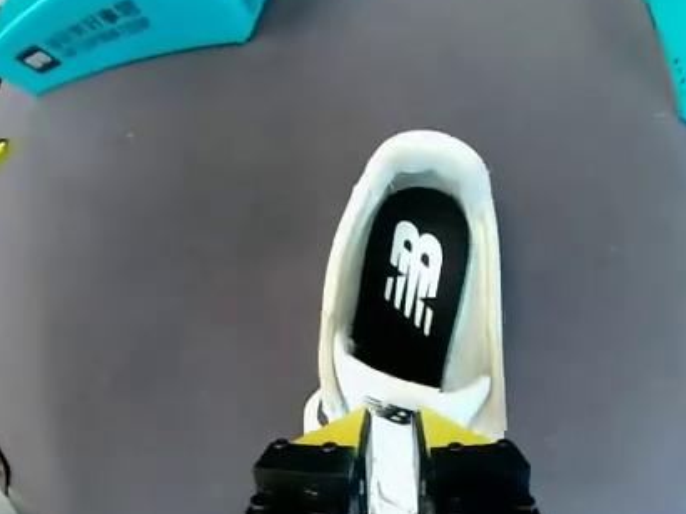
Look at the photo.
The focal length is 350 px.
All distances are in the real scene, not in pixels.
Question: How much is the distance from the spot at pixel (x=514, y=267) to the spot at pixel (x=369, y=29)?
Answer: about 22.2 centimetres

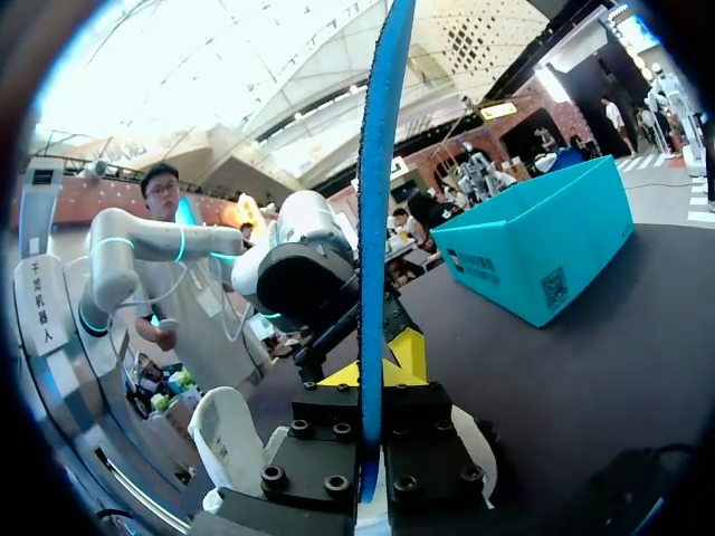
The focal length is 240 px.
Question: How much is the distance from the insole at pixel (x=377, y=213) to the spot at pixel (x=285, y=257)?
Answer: about 14.9 centimetres

